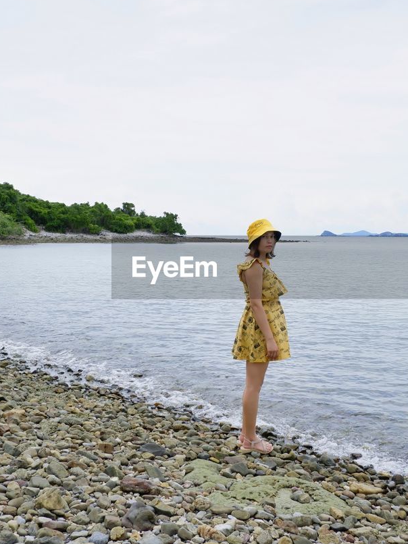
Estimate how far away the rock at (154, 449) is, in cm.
675.8
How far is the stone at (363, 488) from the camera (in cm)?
613.7
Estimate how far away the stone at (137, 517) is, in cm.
453.5
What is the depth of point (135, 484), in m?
5.225
